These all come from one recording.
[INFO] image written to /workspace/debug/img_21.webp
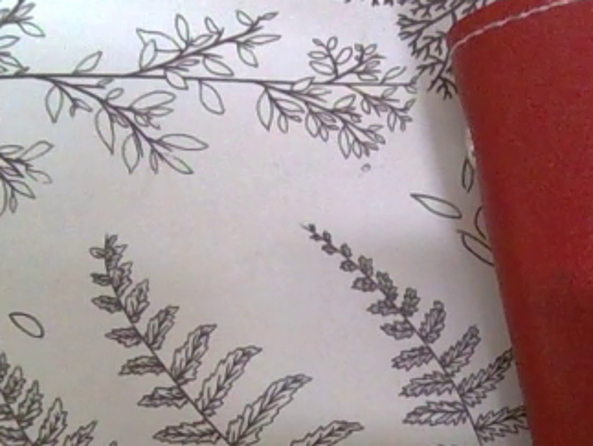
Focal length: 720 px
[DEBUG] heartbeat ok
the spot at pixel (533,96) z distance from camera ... 0.094 m.
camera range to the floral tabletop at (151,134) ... 0.107 m.
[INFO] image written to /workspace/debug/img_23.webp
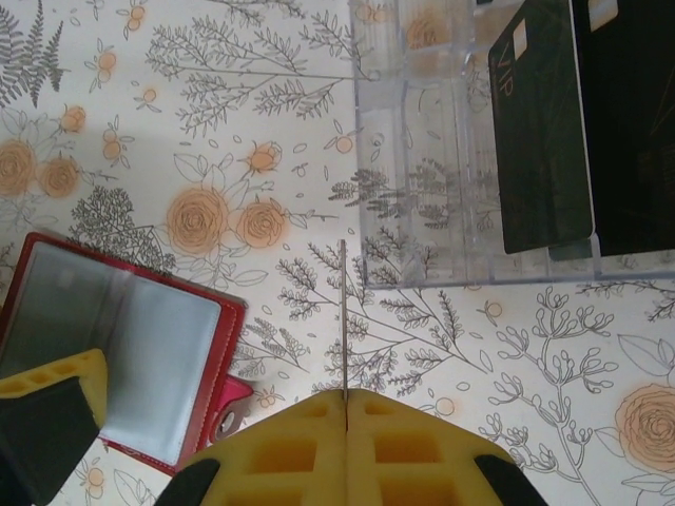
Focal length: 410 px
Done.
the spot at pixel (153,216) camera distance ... 0.251 m.
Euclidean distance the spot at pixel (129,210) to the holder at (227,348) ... 0.108 m.
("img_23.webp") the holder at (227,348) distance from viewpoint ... 0.231 m.
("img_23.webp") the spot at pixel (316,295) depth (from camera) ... 0.226 m.
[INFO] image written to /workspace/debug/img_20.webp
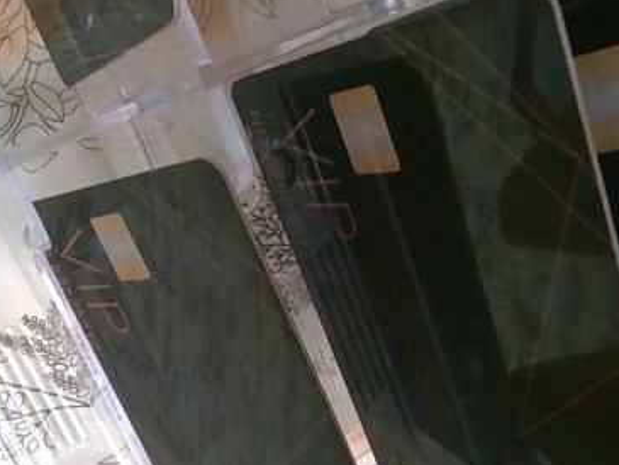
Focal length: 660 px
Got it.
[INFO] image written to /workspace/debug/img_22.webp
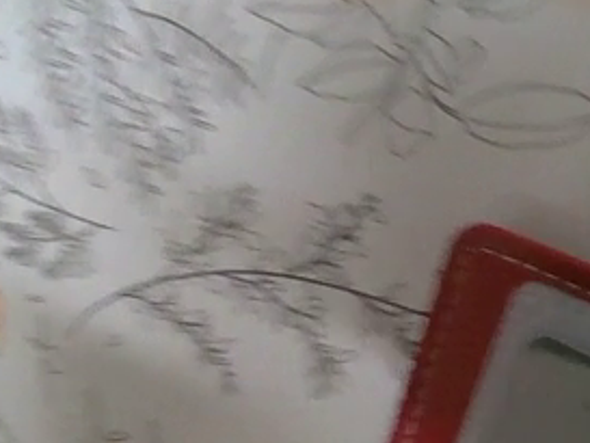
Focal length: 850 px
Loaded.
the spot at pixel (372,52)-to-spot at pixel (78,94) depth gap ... 0.049 m.
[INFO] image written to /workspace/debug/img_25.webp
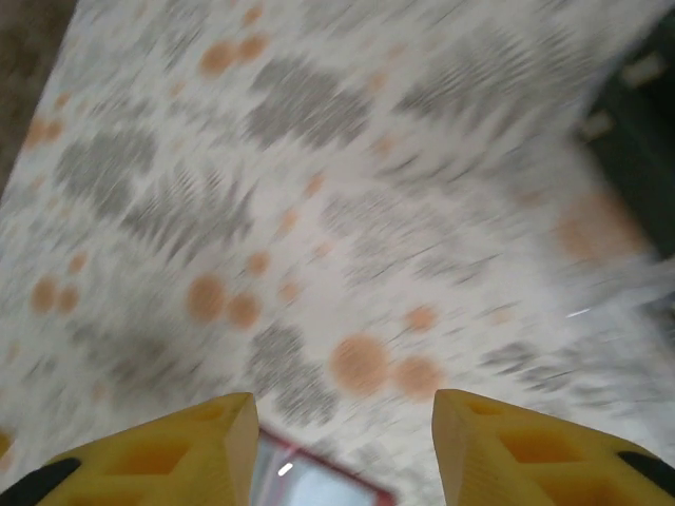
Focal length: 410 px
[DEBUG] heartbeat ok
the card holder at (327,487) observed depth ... 0.272 m.
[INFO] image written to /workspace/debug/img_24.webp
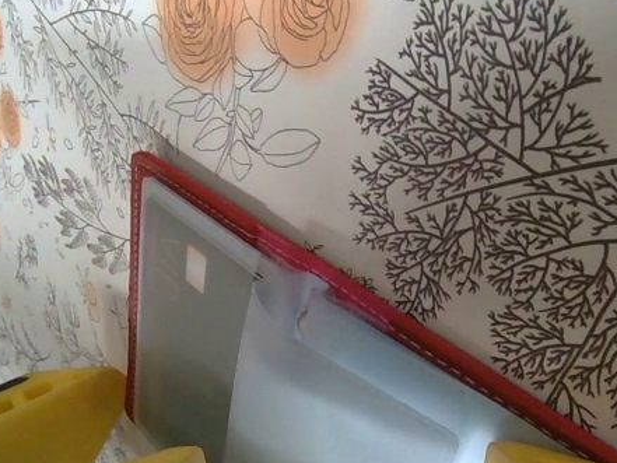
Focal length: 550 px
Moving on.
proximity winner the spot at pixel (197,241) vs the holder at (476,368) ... The holder at (476,368).
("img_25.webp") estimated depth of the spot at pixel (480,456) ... 0.066 m.
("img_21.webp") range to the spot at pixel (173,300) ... 0.102 m.
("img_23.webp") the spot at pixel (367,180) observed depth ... 0.225 m.
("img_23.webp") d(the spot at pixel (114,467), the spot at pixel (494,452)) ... 0.258 m.
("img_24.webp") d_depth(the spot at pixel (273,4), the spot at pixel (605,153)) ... 0.046 m.
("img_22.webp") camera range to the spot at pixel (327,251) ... 0.139 m.
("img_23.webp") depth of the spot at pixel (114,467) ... 0.243 m.
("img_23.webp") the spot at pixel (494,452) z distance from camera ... 0.065 m.
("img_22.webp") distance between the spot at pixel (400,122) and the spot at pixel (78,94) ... 0.081 m.
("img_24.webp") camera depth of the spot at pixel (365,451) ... 0.112 m.
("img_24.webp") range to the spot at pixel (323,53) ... 0.112 m.
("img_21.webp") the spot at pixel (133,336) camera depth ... 0.101 m.
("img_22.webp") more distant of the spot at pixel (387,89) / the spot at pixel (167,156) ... The spot at pixel (167,156).
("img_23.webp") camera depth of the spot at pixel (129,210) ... 0.255 m.
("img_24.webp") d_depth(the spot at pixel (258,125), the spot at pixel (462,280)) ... 0.036 m.
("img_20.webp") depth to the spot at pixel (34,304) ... 0.137 m.
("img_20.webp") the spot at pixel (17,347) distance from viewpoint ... 0.137 m.
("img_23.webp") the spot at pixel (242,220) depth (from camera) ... 0.239 m.
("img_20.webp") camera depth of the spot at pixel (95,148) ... 0.138 m.
